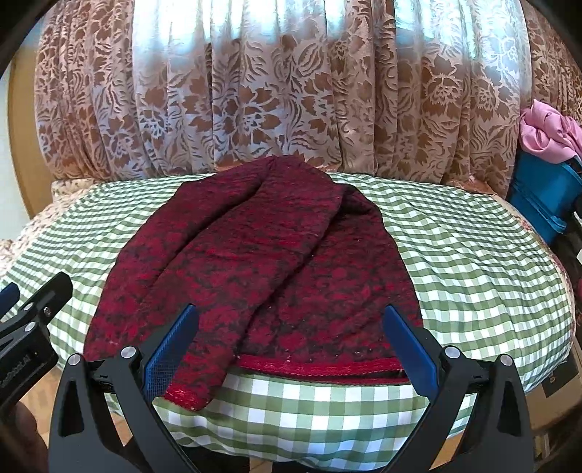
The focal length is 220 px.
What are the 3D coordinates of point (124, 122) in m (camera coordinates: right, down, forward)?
(-0.513, -0.371, 0.472)

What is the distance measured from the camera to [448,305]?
228 mm

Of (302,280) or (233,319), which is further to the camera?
(302,280)

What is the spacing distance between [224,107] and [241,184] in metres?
0.286

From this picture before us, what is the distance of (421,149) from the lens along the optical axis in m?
0.556

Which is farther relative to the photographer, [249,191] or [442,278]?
[249,191]

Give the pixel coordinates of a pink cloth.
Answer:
[549,134]

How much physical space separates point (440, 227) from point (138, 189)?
2.520 ft

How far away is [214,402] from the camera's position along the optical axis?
152 mm

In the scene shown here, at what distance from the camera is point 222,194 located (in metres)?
0.372

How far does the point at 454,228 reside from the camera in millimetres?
389

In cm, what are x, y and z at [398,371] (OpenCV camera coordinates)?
(9.7, 11.6, 16.2)

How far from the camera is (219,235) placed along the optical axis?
10.17 inches

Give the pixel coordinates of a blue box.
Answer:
(542,192)

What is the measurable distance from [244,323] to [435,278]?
25.3cm

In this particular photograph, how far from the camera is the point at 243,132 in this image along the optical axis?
562mm

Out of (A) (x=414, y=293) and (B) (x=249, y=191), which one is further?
(B) (x=249, y=191)

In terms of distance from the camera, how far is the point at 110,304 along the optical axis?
177 mm

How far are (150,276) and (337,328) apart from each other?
0.191 m
